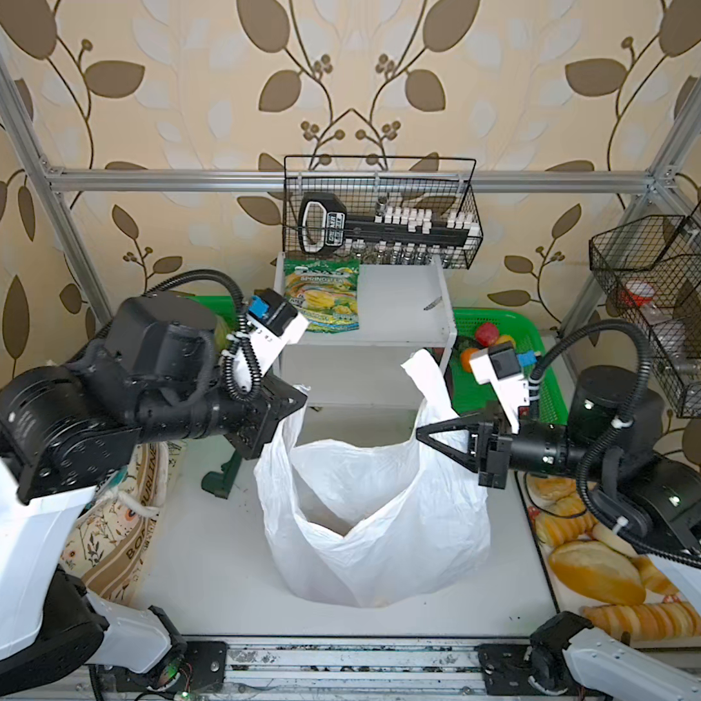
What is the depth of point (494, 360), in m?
0.497
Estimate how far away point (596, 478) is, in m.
0.479
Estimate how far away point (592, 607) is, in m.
0.804
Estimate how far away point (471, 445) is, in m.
0.525
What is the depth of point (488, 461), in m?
0.492
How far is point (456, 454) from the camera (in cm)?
54.4
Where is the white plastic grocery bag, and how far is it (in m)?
(358, 522), 0.576 m
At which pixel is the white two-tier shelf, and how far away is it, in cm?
(400, 302), 81.5 cm
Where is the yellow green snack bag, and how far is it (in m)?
(326, 294), 0.783 m
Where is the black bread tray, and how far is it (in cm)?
(602, 578), 77.9 cm
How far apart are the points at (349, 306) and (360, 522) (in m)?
0.356
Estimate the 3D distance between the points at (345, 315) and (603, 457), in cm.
41.4
